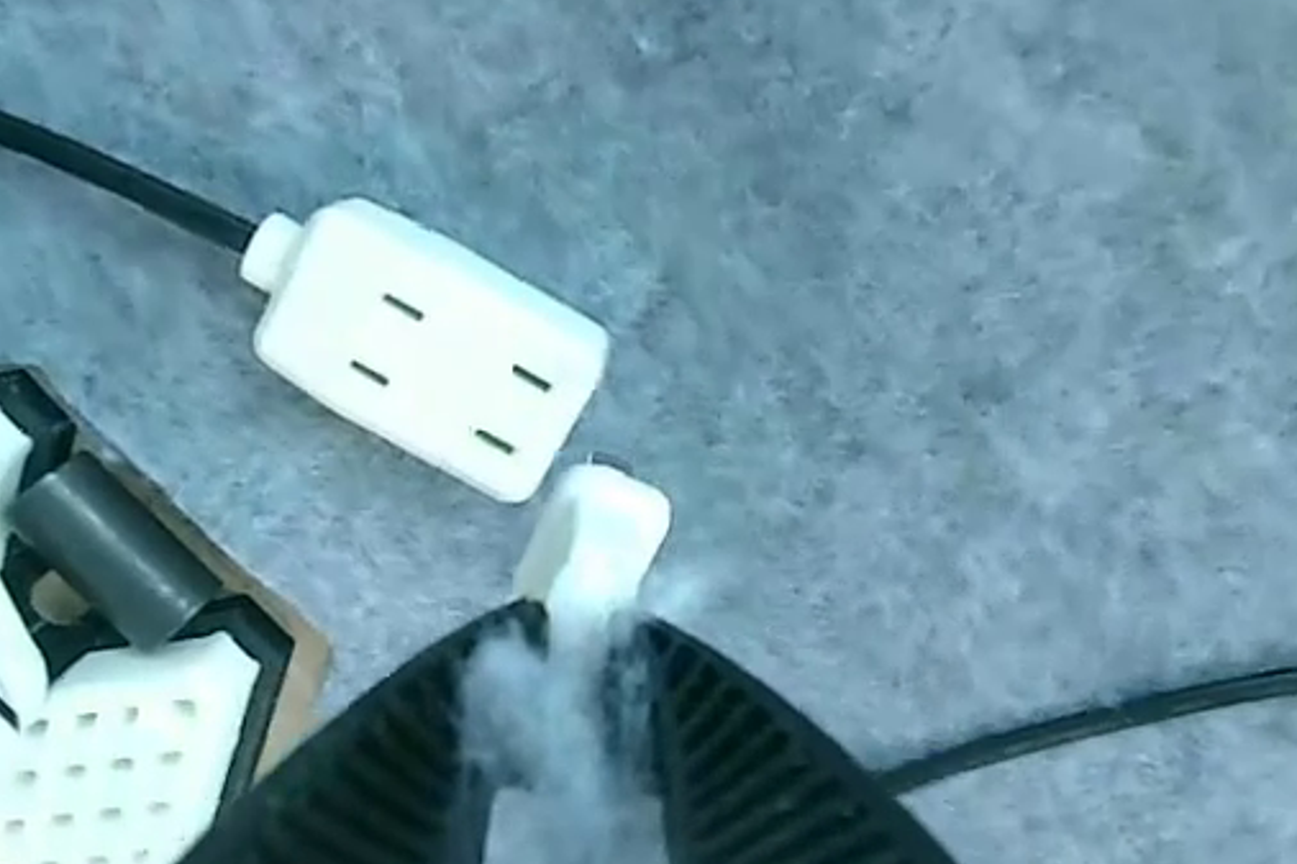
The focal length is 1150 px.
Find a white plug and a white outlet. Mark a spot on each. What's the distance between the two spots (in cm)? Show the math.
White plug: at (598, 531), depth ~ 12.6 cm
White outlet: at (434, 347), depth ~ 17.4 cm
Offset in the image plane ~ 3.6 cm
Depth offset = 17.4 - 12.6 = 4.8 cm
Straight-line distance = sqrt(offset in the image plane**2 + depth offset**2) = sqrt(3.6**2 + 4.8**2) = 6.0 cm
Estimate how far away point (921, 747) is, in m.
0.211
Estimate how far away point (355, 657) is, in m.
0.208
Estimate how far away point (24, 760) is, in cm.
19.5
